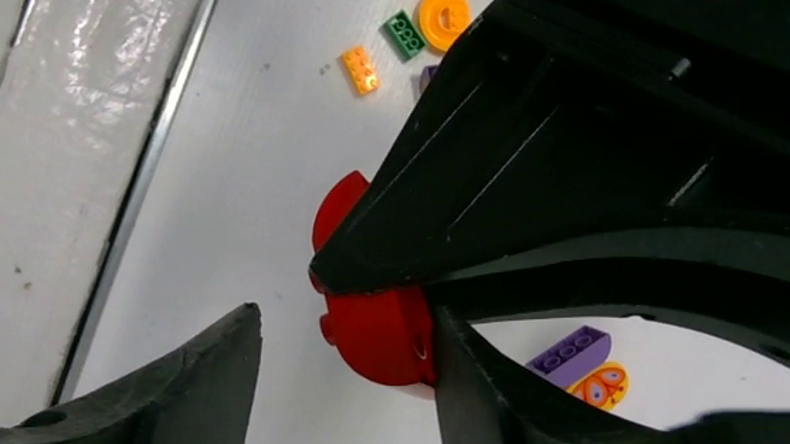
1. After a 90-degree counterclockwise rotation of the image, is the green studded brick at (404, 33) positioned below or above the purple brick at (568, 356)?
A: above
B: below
B
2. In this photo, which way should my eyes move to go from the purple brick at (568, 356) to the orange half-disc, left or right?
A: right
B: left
B
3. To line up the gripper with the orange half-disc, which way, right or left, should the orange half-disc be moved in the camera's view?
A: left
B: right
A
